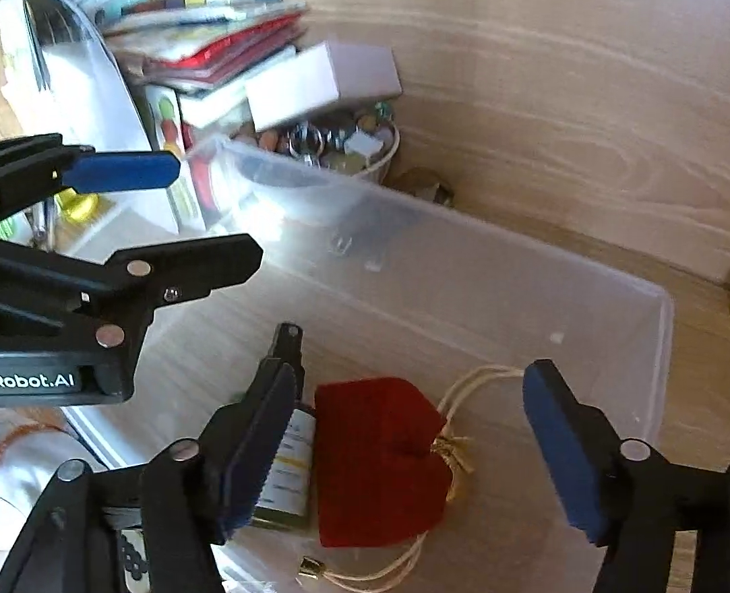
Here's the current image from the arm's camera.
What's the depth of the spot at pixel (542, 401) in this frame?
97 millimetres
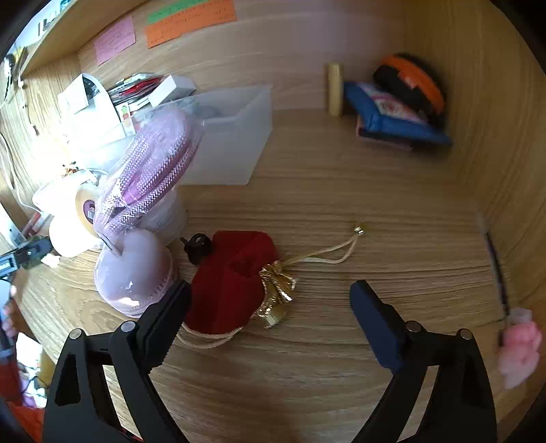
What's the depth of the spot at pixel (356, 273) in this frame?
131 millimetres
